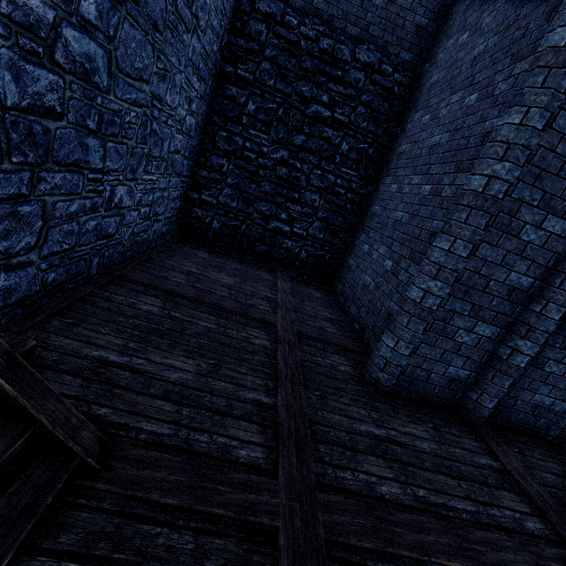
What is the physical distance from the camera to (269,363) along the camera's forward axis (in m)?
3.73

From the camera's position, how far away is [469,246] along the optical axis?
136 inches

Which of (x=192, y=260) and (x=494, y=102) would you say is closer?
(x=494, y=102)

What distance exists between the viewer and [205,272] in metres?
5.85

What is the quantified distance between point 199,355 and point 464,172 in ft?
14.9

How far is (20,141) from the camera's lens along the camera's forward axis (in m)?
2.38

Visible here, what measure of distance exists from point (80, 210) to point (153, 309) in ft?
4.90

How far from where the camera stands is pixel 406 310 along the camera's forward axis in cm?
389

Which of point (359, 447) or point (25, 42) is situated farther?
point (359, 447)

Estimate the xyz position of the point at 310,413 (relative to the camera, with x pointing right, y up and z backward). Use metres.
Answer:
(0.31, -1.47, -3.18)

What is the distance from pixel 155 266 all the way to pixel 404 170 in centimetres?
563

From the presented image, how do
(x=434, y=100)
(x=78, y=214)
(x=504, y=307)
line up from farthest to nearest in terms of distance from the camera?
1. (x=434, y=100)
2. (x=504, y=307)
3. (x=78, y=214)

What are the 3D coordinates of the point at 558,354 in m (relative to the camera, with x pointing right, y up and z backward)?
(3.91, -1.01, -4.02)

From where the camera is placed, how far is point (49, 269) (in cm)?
325

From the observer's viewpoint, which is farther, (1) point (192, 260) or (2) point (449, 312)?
(1) point (192, 260)

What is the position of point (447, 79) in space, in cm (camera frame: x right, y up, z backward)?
(333, 414, -575)

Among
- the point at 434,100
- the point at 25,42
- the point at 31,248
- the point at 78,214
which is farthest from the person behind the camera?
the point at 434,100

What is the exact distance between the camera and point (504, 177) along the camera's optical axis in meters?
3.20

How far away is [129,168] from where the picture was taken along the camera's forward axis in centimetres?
423

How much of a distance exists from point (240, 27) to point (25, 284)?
7.10 meters

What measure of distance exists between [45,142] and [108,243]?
1.92 metres

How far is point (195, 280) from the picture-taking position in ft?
17.4

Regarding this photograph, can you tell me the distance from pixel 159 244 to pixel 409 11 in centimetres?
824
